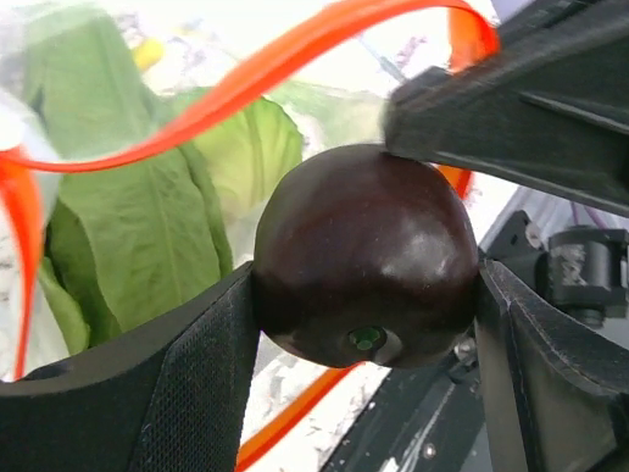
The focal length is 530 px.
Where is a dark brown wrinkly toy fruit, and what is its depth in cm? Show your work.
Location: (366, 257)
Edges: (255, 255), (477, 255)
Apparent size = 477 - 255 = 222 px
Physical size ~ 5.4 cm
Depth = focal length * physical size / apparent size = 530 * 5.4 / 222 = 12.9 cm
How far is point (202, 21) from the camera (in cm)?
37.5
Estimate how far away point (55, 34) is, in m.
0.302
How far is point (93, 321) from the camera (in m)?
0.242
